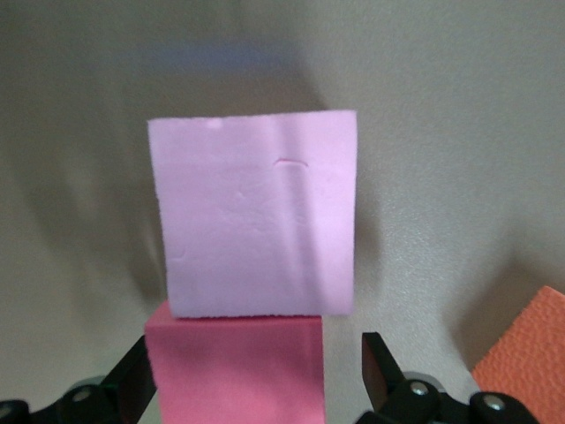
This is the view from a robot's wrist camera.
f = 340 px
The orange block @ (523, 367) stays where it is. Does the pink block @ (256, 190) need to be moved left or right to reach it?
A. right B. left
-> A
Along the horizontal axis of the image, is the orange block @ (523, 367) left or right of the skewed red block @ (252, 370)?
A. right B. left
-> A
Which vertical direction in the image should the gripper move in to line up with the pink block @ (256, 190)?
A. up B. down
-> A
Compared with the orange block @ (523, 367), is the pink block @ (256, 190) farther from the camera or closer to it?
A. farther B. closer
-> B
